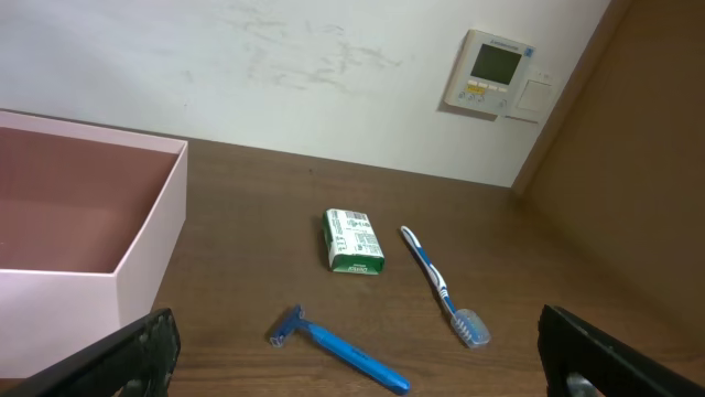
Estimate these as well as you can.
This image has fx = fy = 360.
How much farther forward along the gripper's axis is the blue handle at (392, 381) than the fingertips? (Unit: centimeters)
12.0 centimeters.
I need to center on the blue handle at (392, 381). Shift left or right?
Right.
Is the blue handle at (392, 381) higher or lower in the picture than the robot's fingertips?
Lower.
